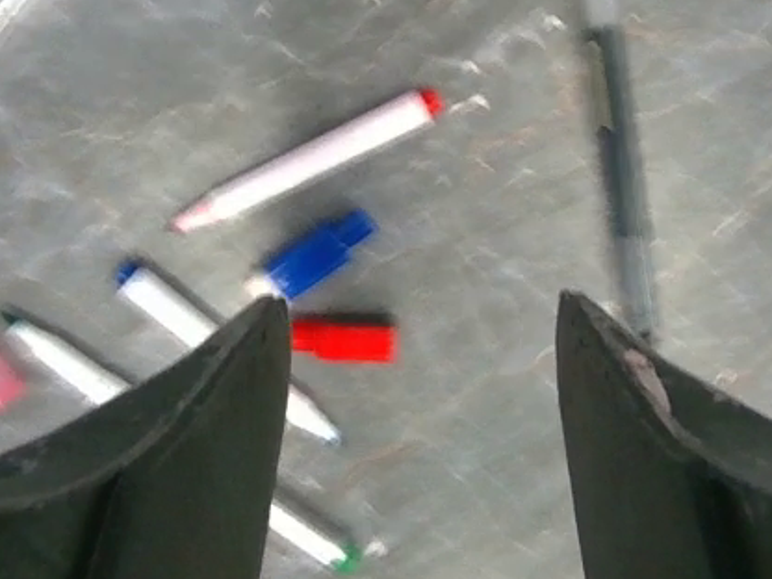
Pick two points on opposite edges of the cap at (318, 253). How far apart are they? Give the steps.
Real size ≈ 3.4 cm
Edge pixels: (272, 287), (370, 217)
Apparent size = √((370 − 272)² + (287 − 217)²) = 120 px
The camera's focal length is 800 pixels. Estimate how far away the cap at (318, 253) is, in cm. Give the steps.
Depth = focal length × real size ÷ apparent size = 800 × 3.4 ÷ 120 = 22.7 cm
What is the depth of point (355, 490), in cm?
26.1
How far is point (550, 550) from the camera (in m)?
0.275
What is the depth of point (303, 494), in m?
0.260
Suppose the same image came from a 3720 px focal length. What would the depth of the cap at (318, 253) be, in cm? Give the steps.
Depth = focal length × real size ÷ apparent size = 3720 × 3.4 ÷ 120 = 105.4 cm
